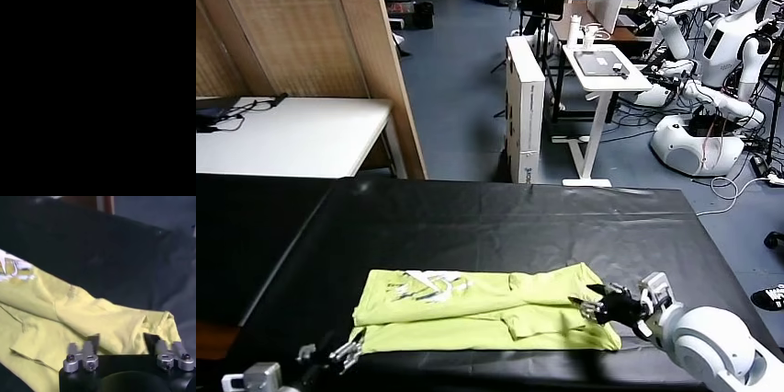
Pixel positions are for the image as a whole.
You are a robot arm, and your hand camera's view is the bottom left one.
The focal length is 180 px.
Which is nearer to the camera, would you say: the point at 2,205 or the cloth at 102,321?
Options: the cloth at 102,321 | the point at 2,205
the cloth at 102,321
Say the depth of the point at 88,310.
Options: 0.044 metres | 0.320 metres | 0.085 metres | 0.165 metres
0.320 metres
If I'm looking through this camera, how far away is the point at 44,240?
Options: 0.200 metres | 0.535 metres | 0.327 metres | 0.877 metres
0.535 metres
